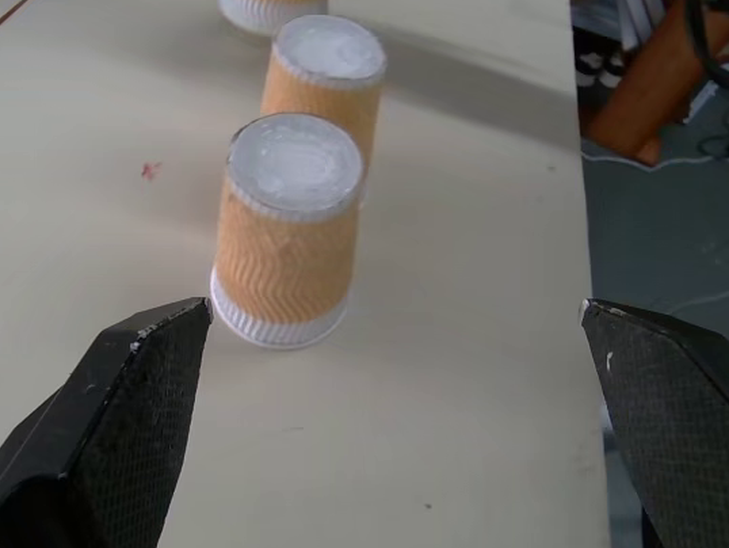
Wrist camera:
How far off is the surface at (682, 381) from whoever took this picture (centimetres)?
7cm
How far off is the surface at (609, 521) from whoever took this picture (centimetres)?
24cm
How far off is the surface at (514, 128) from whoever took this picture (centimetres)?
38cm
